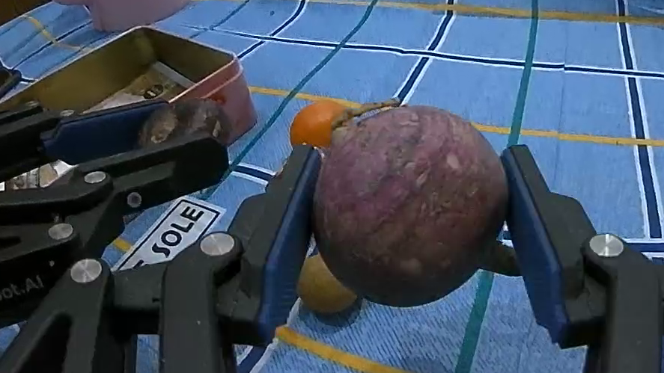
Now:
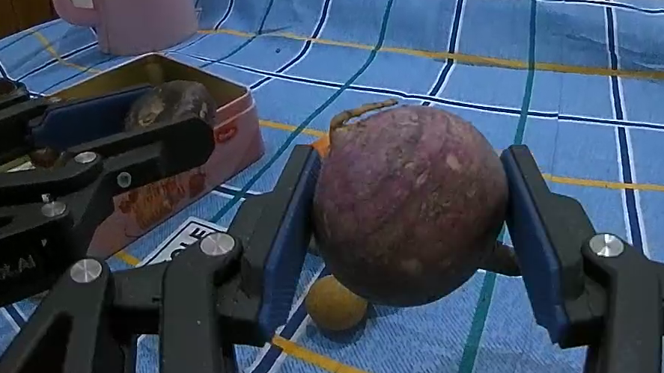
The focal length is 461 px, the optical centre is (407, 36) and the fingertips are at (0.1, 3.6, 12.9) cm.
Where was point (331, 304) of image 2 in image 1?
[322, 285]
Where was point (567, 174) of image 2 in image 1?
[576, 131]
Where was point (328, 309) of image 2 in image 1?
[320, 290]
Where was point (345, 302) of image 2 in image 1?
[336, 283]
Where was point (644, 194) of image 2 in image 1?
[657, 151]
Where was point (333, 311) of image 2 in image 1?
[325, 292]
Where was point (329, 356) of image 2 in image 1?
[323, 342]
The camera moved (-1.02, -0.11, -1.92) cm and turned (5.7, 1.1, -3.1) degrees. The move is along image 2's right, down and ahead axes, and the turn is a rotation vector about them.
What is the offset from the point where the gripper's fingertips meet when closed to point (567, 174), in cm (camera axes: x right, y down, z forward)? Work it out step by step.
Match in image 1: (576, 131)
Lens distortion: too large to triangulate
Estimated depth ≈ 26.8 cm
Right of the camera ≈ 10.1 cm
Down from the camera ≈ 8.7 cm
Offset = (right, down, depth) - fingertips = (10.1, 8.7, 26.8) - (0.1, 3.6, 12.9) = (10.0, 5.1, 13.9) cm
Between the fingers? no
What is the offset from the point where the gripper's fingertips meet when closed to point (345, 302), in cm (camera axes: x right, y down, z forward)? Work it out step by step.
Match in image 1: (336, 283)
Lens distortion: too large to triangulate
Estimated depth ≈ 16.6 cm
Right of the camera ≈ -2.5 cm
Down from the camera ≈ 11.0 cm
Offset = (right, down, depth) - fingertips = (-2.5, 11.0, 16.6) - (0.1, 3.6, 12.9) = (-2.6, 7.4, 3.7) cm
Between the fingers? no
